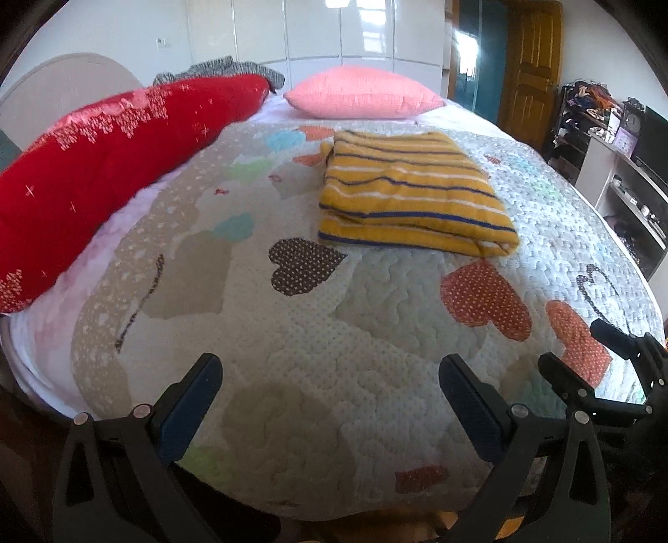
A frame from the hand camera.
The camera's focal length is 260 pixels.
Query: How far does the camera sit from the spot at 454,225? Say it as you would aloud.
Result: two hundred nineteen millimetres
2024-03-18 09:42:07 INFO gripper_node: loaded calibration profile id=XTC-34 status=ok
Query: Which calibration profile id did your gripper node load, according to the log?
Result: The gripper node loaded calibration profile XTC-34.
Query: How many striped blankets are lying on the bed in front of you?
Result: There is one striped blanket on the bed.
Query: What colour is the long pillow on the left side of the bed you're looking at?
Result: The long pillow on the left is red with a pale pattern.
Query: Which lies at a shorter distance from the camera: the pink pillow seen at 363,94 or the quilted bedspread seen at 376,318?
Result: the quilted bedspread
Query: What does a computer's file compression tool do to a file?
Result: Makes it take up less space
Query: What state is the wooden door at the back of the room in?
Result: Open
